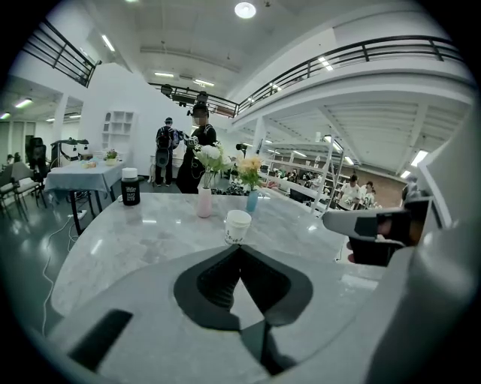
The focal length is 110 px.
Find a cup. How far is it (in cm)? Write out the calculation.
Pixel: (237, 226)
Edges: (225, 226), (248, 228)
Apparent size = √((248 - 225)² + (228 - 226)²) = 23 px
Real size ≈ 6.7 cm
Depth = focal length × real size / apparent size = 110 × 6.7 / 23 = 32.0 cm
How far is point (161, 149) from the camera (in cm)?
228.8
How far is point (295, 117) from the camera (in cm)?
276.2
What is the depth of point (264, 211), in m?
0.67
